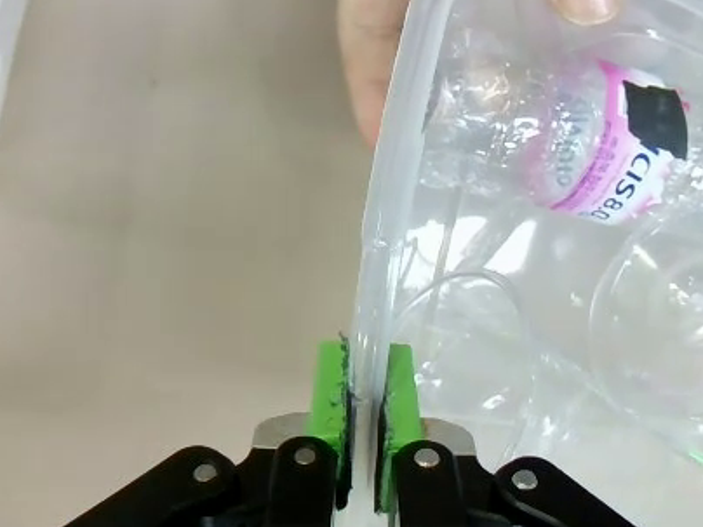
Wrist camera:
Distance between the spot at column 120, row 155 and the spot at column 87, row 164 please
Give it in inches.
0.7
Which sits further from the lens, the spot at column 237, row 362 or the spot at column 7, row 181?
spot at column 237, row 362
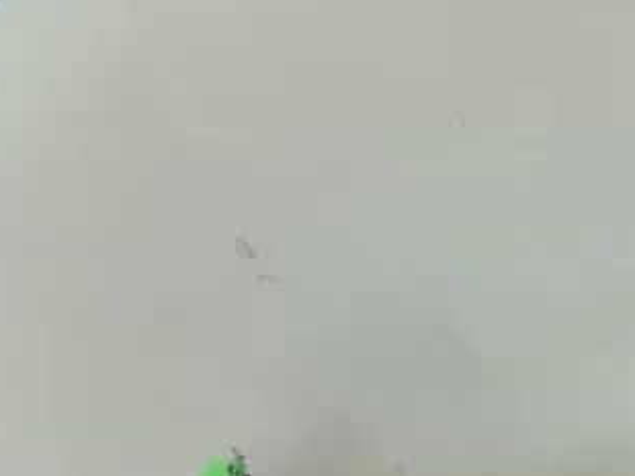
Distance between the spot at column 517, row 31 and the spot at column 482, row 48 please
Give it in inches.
0.5
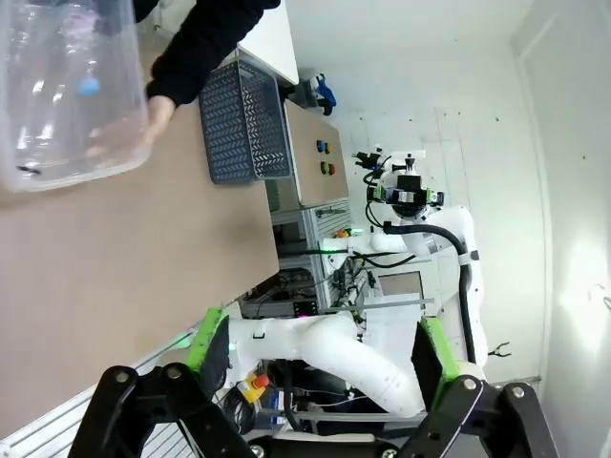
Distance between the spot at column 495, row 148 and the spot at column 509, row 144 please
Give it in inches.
5.4
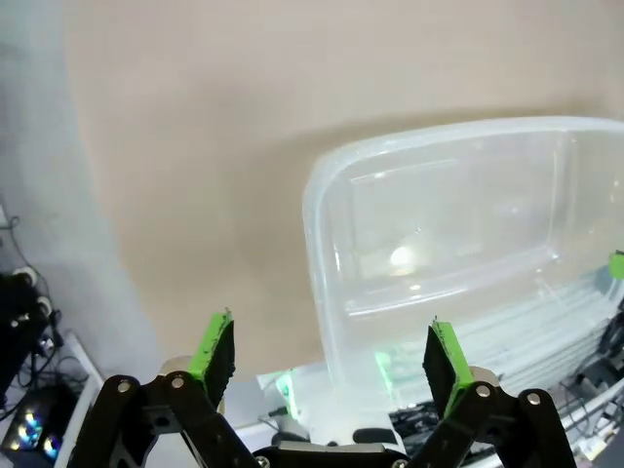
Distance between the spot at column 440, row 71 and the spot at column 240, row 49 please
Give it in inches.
7.1
